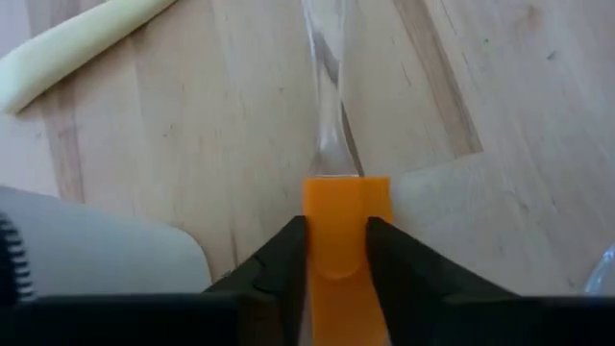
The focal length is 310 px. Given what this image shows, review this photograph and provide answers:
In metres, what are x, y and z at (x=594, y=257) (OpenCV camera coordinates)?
(0.089, 0.025, 0.096)

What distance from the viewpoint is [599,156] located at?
0.329 ft

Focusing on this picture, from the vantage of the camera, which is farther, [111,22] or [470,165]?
[111,22]

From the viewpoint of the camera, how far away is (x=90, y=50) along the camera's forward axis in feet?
0.461

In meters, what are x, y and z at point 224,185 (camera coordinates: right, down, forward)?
(-0.033, 0.004, 0.120)

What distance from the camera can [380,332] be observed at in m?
0.095

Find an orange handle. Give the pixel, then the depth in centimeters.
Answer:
(346,231), 9.6 centimeters

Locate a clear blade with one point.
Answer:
(329, 115)

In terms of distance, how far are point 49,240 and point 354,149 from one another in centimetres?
8.9

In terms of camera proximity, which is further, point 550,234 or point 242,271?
point 550,234

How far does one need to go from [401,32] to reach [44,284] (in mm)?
129

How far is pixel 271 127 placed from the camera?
0.395ft

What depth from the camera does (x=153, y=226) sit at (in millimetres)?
106

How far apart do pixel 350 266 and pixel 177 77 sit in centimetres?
10.4

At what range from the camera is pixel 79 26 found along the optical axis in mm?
137

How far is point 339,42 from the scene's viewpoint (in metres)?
0.121

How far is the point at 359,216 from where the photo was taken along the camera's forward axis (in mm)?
97

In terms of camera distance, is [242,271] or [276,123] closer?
[242,271]

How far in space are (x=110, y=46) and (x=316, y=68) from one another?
0.096 metres
